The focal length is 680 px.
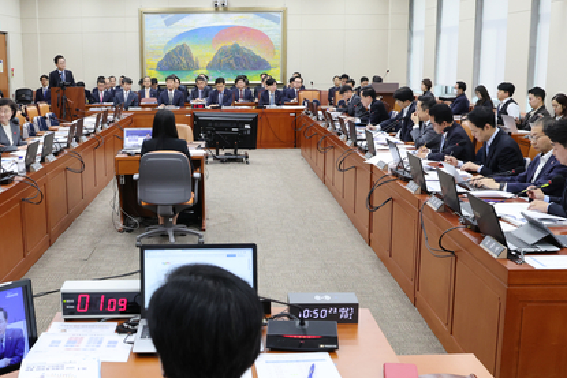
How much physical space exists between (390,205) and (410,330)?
1302 millimetres

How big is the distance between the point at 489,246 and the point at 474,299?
33cm

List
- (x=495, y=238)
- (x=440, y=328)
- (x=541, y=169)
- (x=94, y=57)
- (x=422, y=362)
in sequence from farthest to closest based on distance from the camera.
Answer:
1. (x=94, y=57)
2. (x=541, y=169)
3. (x=440, y=328)
4. (x=495, y=238)
5. (x=422, y=362)

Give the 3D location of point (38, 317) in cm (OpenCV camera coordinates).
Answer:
(-148, 78, 397)

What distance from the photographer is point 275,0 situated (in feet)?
54.2

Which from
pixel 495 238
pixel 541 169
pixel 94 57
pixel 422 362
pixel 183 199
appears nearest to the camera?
pixel 422 362

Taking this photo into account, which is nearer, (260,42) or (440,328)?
(440,328)

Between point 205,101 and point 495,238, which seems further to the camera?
point 205,101

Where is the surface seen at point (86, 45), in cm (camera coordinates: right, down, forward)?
(-477, -348, 1625)

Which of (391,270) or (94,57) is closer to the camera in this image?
(391,270)

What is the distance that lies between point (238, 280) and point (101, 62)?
1605 cm

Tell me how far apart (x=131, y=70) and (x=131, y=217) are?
1067 cm

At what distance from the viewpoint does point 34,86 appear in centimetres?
1624

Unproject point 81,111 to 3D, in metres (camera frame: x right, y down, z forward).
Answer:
(-3.93, -1.52, 13.00)

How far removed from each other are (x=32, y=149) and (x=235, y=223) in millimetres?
2168

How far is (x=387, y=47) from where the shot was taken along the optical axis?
17099mm

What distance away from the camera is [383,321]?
13.7ft

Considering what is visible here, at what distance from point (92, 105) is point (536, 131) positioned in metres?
9.61

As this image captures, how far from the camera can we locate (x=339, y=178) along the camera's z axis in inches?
295

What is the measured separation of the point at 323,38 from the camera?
55.2ft

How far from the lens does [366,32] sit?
17.0 metres

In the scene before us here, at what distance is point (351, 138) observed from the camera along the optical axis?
7052 millimetres

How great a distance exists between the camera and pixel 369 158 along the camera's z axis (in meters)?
6.09
